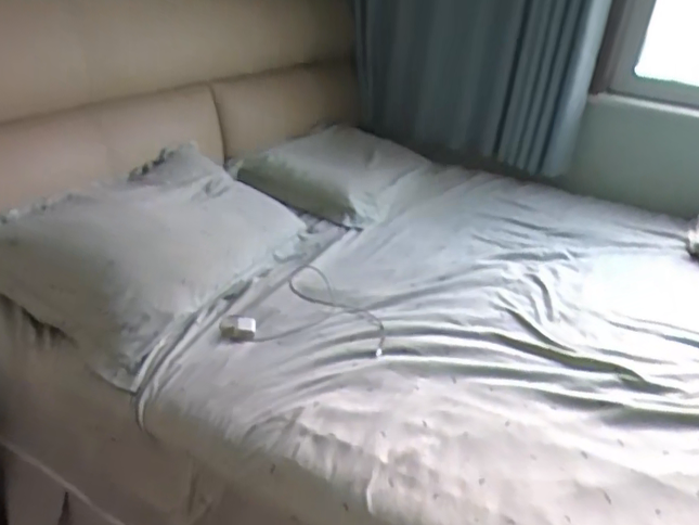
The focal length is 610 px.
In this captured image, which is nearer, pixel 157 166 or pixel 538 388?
pixel 538 388

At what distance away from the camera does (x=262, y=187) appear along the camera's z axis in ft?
7.297

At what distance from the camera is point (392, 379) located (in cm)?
124.3

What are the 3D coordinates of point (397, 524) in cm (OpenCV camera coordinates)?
(7.3, 40.1, 92.9)

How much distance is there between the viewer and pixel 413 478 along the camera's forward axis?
1.008 m

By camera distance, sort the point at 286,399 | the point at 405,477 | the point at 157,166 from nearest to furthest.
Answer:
the point at 405,477, the point at 286,399, the point at 157,166

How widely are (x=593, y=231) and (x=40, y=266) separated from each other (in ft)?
5.132

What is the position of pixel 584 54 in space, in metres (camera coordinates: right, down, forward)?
(0.715, -0.631, 1.844)

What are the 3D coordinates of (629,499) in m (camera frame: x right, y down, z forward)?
(0.455, 0.385, 0.987)

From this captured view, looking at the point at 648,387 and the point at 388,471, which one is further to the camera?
the point at 648,387

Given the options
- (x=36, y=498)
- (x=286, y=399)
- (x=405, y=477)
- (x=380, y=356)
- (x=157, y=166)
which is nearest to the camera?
(x=405, y=477)

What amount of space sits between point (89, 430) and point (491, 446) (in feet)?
2.688

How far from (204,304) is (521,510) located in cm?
82.4

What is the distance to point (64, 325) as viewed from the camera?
53.70 inches

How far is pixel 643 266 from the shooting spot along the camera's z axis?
171.8 cm

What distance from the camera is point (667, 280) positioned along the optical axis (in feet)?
5.409

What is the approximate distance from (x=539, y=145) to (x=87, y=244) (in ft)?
4.618

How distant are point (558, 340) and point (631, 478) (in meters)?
0.460

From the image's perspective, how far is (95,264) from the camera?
1421 millimetres

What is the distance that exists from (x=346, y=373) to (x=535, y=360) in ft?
1.411

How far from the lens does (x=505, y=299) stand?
1536mm

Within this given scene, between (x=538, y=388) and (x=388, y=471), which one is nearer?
(x=388, y=471)

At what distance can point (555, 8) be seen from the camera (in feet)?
5.401
